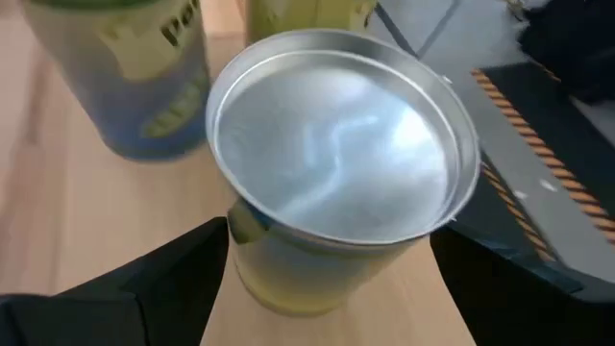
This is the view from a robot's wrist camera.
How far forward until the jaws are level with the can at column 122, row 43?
Something like 20 mm.
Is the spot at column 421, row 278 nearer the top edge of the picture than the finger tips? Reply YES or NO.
NO.
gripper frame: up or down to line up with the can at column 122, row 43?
Shift up.
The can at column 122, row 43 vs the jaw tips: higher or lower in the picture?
In the picture, the can at column 122, row 43 appears higher than the jaw tips.
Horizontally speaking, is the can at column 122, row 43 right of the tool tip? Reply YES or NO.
NO
